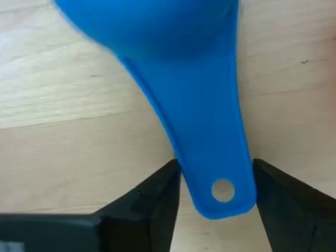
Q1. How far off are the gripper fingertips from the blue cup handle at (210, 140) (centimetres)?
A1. Distance is 1.6 centimetres.

